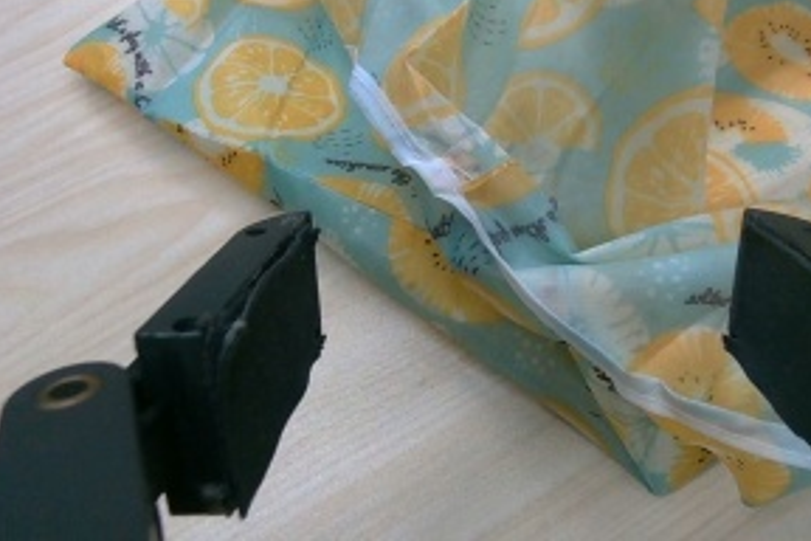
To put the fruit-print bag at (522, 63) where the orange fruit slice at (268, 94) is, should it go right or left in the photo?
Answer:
left
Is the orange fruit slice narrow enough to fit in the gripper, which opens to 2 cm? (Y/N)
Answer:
N
